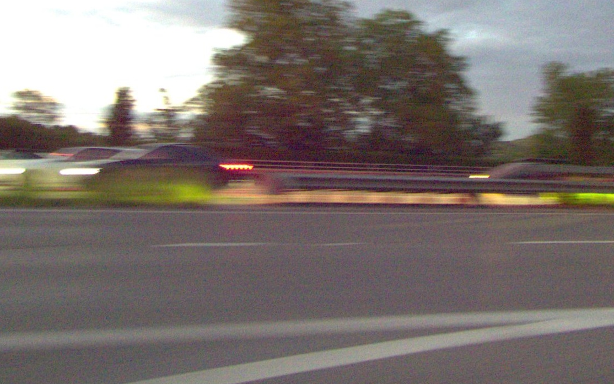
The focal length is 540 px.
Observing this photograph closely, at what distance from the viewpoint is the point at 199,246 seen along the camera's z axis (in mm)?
7484

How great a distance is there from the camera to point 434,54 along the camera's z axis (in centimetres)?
3591

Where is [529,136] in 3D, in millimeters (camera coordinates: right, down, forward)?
(22619, -5556, 56751)

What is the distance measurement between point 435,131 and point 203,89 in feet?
49.8

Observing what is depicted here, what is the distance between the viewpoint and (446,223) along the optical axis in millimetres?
11129

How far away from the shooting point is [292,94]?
34093 mm

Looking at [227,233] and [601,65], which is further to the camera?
[601,65]

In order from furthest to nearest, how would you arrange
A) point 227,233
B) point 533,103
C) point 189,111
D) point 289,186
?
point 533,103 > point 189,111 > point 289,186 > point 227,233

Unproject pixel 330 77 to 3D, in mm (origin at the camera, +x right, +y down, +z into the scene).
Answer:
(1538, -7430, 36499)

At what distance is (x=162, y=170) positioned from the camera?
12.7 metres

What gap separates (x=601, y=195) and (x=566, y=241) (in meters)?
8.61

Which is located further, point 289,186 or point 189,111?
point 189,111

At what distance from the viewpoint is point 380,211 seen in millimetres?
12423

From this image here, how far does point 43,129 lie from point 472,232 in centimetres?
3842

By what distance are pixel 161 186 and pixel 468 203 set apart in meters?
7.86

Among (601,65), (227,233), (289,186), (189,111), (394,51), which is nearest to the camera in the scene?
(227,233)

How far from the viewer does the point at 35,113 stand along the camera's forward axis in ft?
130

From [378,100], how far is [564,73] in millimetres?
30403

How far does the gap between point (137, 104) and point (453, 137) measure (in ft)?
77.1

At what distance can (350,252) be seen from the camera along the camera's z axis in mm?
7597

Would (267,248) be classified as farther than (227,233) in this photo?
No

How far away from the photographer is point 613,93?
48.9 m

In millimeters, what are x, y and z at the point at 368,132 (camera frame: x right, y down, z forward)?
(5490, -5215, 49466)
